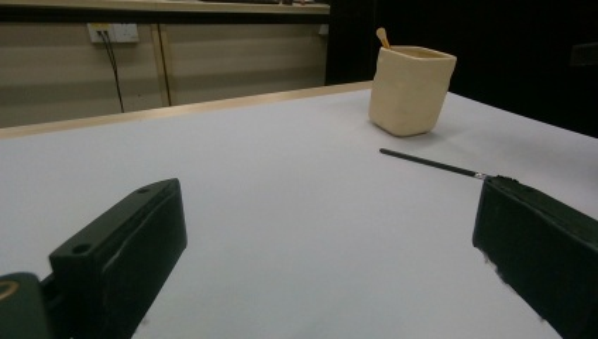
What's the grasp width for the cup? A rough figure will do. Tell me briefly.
The cup: about 10 cm.

